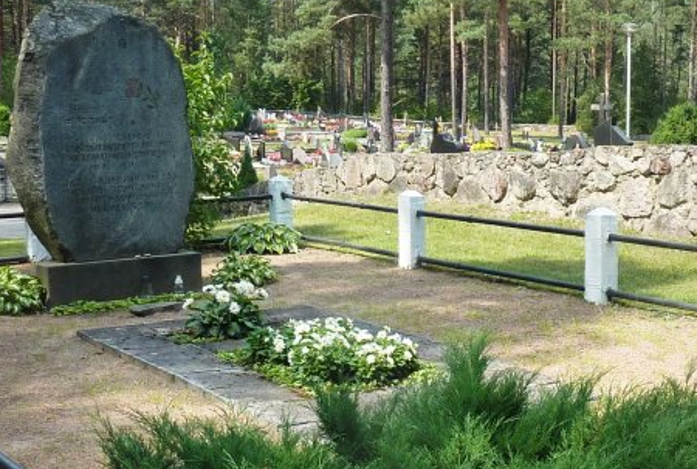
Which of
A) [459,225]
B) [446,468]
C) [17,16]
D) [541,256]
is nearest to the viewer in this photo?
[446,468]

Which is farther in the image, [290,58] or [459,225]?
[290,58]

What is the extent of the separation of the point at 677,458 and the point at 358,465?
865 mm

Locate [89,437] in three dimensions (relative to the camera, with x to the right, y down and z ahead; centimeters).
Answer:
(-143, 114, 663)

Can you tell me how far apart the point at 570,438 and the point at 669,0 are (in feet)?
226

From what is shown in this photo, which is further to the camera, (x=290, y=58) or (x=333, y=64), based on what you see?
(x=333, y=64)

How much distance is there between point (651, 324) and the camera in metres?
9.27

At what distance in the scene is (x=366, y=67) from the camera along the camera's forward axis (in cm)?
5944

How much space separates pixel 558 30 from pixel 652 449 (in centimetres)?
6734

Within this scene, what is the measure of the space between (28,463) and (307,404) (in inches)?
62.7

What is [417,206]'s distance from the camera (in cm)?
1275

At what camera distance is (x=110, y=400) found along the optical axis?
741 centimetres

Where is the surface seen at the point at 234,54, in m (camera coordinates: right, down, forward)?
(-6.32, -10.12, 68.89)

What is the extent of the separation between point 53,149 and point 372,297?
308 cm

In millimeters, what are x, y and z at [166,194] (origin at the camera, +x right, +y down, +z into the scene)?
(-1665, -357, 11175)

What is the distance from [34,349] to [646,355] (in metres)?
4.59

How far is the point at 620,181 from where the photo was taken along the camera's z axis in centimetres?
1584

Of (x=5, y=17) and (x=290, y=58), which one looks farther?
(x=5, y=17)

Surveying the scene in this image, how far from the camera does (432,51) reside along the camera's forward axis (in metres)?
71.3

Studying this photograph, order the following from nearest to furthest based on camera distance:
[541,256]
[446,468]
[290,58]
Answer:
1. [446,468]
2. [541,256]
3. [290,58]

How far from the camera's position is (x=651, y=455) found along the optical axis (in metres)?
2.96

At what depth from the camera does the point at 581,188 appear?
16.6m

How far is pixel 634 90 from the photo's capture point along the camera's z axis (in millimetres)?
69679
